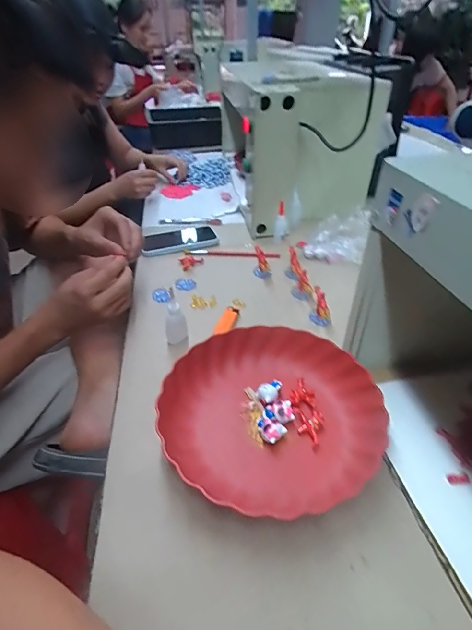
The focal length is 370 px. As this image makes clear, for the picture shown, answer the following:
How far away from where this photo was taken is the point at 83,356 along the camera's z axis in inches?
22.90

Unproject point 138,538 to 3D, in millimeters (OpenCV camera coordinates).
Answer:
(-91, 210, 344)

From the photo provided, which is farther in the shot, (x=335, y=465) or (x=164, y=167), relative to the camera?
(x=164, y=167)

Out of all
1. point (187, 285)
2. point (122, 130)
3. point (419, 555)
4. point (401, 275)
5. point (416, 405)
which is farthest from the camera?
point (122, 130)

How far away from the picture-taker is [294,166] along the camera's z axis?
74.1 cm

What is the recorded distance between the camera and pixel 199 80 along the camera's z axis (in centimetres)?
209.3

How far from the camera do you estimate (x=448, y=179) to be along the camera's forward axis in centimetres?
27.9

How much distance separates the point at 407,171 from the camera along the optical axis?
0.973 ft

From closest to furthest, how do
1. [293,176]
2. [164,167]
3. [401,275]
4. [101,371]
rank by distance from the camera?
[401,275], [101,371], [293,176], [164,167]

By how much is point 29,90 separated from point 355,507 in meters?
0.592

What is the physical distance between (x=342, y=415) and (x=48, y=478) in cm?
99.1

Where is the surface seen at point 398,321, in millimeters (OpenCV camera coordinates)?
(220, 8, 495)

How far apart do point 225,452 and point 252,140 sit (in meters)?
0.567

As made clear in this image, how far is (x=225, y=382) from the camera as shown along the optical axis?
0.469 meters

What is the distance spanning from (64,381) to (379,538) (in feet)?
1.630

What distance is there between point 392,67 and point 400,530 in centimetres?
92.4

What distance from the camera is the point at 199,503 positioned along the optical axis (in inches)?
14.65

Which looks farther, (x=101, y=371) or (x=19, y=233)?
(x=19, y=233)

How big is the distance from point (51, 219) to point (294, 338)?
556mm

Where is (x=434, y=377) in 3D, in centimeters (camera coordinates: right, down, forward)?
(25.3, 8.0, 46.5)

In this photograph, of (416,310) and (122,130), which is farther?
(122,130)

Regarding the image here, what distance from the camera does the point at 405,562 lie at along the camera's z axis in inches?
12.52

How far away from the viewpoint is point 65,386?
0.596m
